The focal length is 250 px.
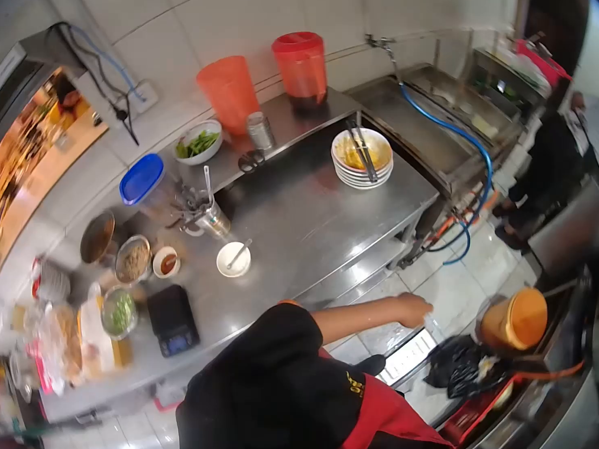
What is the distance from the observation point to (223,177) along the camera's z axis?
72.1 centimetres

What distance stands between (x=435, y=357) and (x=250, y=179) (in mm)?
1276

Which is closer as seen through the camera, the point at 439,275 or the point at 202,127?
the point at 202,127

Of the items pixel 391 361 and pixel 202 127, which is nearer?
pixel 202 127

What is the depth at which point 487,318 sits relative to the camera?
3.818ft

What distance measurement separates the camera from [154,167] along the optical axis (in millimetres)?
635

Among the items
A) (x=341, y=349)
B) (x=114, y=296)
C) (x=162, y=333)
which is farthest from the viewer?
(x=341, y=349)

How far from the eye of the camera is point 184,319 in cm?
57.7

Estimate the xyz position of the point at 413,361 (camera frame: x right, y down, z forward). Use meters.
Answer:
(0.641, 0.750, 1.131)

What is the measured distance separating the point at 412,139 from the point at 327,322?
739mm

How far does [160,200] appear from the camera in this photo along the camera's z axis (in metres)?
0.715

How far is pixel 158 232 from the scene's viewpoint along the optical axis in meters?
0.765

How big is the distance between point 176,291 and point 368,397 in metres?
0.564

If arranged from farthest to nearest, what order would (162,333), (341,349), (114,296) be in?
1. (341,349)
2. (114,296)
3. (162,333)

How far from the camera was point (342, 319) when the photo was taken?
38.3cm

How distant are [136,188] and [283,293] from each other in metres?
0.520

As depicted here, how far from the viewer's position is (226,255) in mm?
634

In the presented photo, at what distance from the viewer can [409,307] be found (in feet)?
1.428

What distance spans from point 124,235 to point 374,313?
0.835 metres

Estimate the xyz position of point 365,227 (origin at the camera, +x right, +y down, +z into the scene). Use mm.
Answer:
(172, 8, 644)

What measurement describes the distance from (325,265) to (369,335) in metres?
0.865

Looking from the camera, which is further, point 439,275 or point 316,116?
point 439,275

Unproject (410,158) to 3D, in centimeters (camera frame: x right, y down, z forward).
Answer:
(36.8, -22.0, 75.6)
